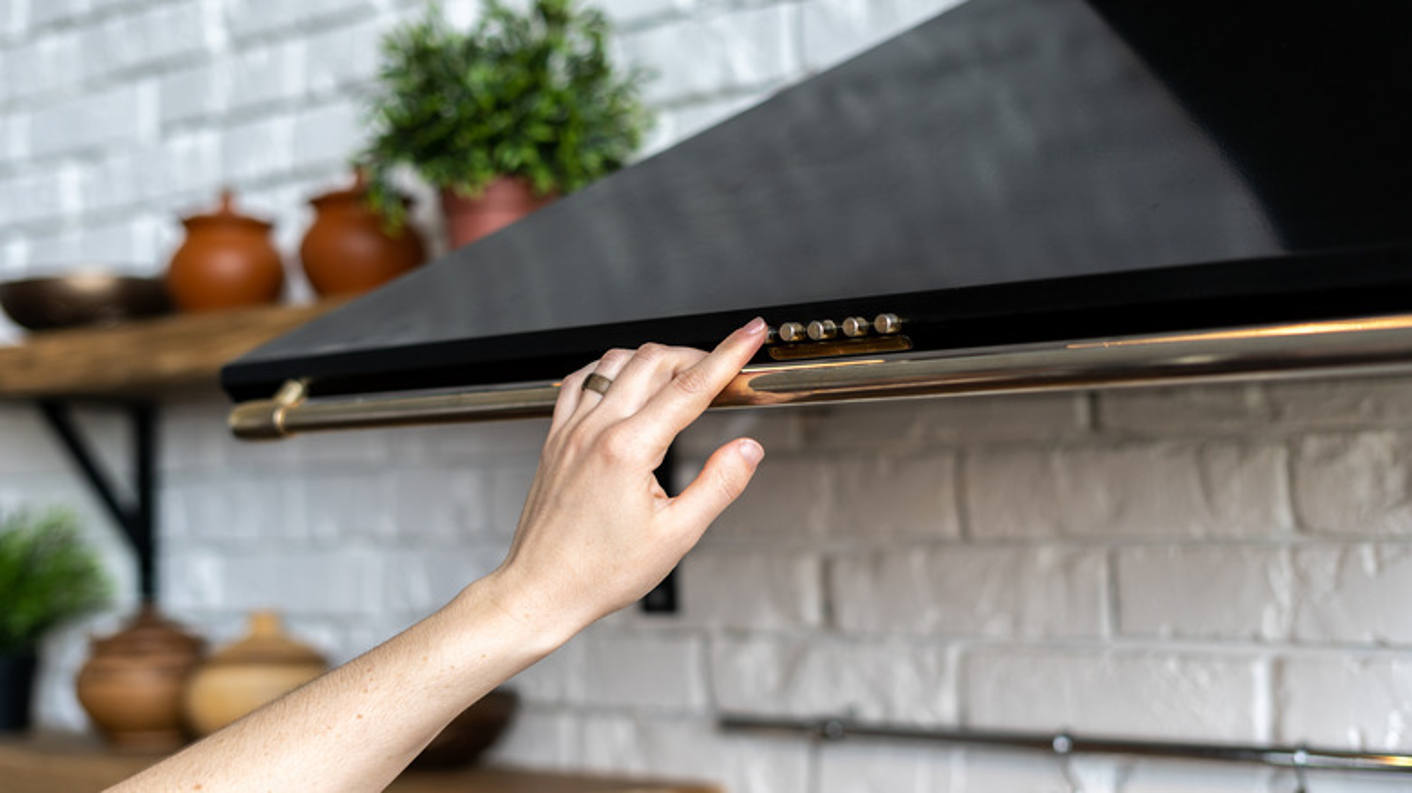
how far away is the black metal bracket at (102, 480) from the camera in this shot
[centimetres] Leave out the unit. 252.2
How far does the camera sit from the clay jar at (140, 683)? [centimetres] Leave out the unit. 230.1
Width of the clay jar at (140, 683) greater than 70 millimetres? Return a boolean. True
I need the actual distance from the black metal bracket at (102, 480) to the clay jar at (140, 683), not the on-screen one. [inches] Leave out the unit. 12.3
